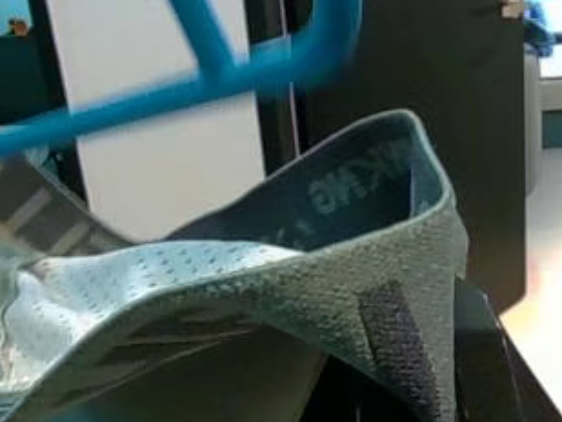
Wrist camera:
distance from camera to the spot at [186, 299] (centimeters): 7.1
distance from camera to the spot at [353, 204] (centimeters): 11.8
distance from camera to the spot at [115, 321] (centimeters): 7.5
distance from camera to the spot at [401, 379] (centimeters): 6.9
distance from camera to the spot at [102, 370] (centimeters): 8.0
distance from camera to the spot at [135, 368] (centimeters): 8.2
